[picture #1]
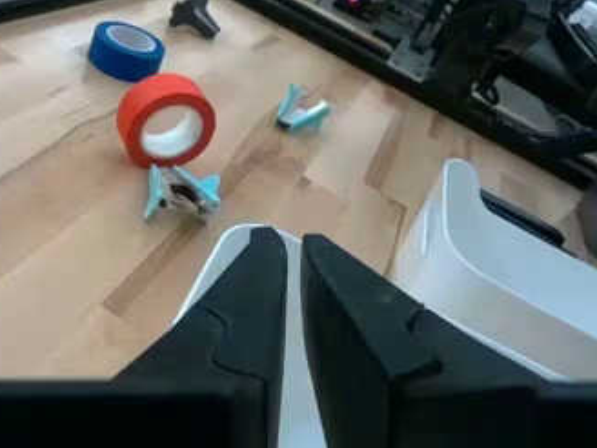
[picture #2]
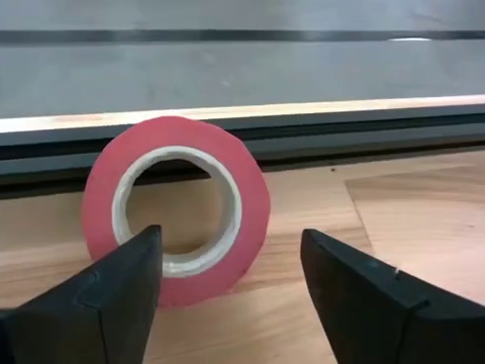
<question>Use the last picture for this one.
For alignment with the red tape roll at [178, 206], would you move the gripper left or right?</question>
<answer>Left</answer>
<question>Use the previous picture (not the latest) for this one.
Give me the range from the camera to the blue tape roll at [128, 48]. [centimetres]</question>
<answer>About 47.3 cm</answer>
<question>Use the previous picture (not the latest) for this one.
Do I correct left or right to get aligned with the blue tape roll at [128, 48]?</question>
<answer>Left</answer>
